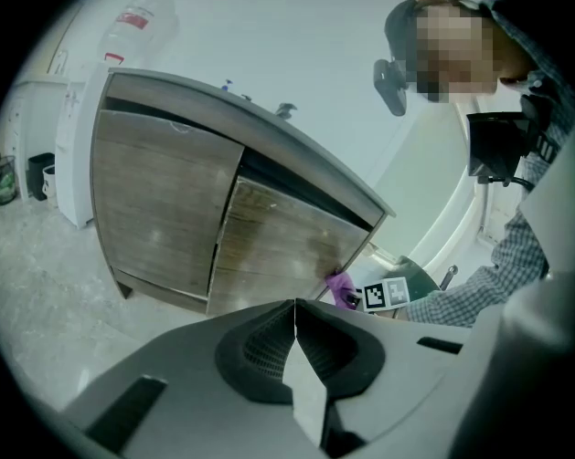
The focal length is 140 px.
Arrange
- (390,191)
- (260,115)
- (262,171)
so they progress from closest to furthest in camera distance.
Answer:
(260,115) → (262,171) → (390,191)

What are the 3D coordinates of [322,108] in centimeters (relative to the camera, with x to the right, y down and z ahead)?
(17.2, -62.1, 56.0)

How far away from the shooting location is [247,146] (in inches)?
8.71

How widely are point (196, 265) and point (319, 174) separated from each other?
377mm

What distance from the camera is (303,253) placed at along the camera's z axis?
333 mm

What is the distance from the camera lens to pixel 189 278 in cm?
34.9

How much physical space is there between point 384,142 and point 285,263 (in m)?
0.949

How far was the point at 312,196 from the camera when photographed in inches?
11.47

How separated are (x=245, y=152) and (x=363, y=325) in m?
0.286

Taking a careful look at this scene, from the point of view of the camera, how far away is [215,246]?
1.030 feet

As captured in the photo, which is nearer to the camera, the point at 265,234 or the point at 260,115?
the point at 260,115

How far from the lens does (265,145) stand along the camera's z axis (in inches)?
8.77

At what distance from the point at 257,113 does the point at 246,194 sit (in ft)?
0.459

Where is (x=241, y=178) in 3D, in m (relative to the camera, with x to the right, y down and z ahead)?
(-0.075, -0.084, 0.214)

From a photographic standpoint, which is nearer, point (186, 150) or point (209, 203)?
point (186, 150)

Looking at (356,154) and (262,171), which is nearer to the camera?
(262,171)

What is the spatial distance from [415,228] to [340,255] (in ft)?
5.617

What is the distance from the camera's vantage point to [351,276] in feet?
4.090

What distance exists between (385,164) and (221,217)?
1.003 m

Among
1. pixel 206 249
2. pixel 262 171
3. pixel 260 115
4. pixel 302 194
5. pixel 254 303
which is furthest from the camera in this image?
pixel 254 303

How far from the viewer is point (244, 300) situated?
1.228ft

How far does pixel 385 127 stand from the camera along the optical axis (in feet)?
2.071

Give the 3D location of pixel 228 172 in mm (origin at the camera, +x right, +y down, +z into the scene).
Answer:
(-110, -107, 240)
